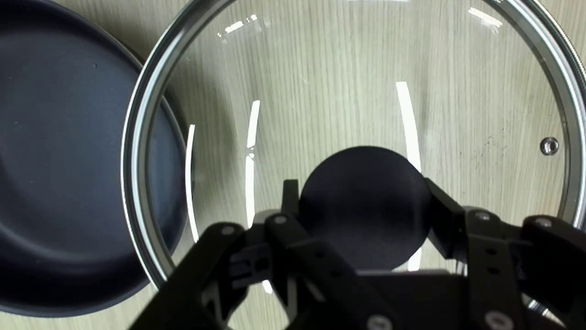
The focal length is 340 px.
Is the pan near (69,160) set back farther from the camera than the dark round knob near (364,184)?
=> Yes.
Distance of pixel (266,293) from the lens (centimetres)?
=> 37.1 centimetres.
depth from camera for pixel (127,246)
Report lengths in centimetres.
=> 35.1 centimetres.
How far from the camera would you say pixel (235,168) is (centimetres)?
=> 33.2 centimetres.
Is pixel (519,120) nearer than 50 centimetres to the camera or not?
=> Yes.
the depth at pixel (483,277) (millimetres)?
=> 87 millimetres.
